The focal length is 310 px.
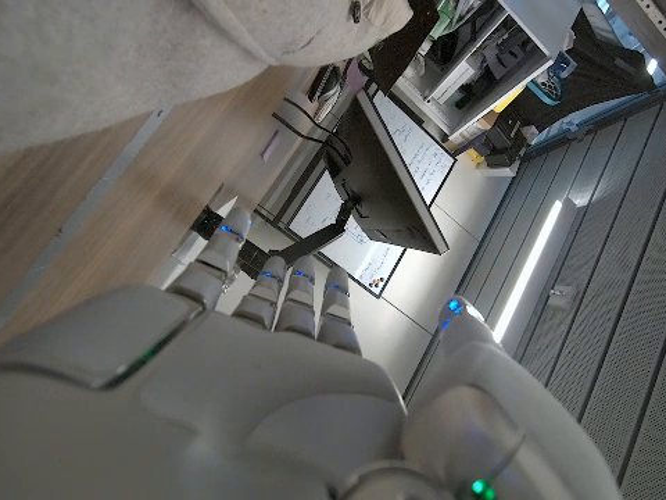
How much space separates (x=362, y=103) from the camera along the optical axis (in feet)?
2.080

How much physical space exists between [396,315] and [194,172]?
2.210 metres

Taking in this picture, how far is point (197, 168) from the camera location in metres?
0.397

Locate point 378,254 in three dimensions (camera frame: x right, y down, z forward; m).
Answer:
(0.329, 0.033, 2.179)

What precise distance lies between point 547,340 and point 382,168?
149.0 centimetres

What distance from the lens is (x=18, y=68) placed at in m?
0.088

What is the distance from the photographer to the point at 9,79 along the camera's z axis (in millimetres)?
90

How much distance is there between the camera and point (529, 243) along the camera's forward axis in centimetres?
209.9

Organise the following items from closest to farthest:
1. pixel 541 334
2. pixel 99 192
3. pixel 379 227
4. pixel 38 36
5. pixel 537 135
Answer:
pixel 38 36
pixel 99 192
pixel 379 227
pixel 541 334
pixel 537 135

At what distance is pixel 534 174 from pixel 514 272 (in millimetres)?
943

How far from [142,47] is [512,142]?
2622 mm

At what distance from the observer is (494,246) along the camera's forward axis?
7.944ft

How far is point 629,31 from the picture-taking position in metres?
1.620

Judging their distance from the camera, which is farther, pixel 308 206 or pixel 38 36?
pixel 308 206

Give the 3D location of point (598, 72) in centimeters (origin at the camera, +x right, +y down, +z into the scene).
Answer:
(163.0, -100.1, 179.2)

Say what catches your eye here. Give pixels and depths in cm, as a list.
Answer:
- coat (125, 70): 15.3 cm

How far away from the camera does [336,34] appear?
0.879 feet

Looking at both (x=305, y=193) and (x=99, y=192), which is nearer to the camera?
(x=99, y=192)
